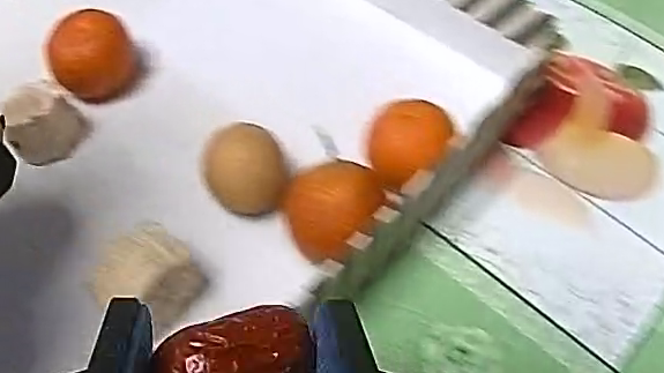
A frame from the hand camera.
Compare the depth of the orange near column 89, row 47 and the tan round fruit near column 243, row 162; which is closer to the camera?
the tan round fruit

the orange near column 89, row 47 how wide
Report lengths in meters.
0.031 m

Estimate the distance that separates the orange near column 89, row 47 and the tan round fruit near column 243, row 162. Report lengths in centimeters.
7.4 cm

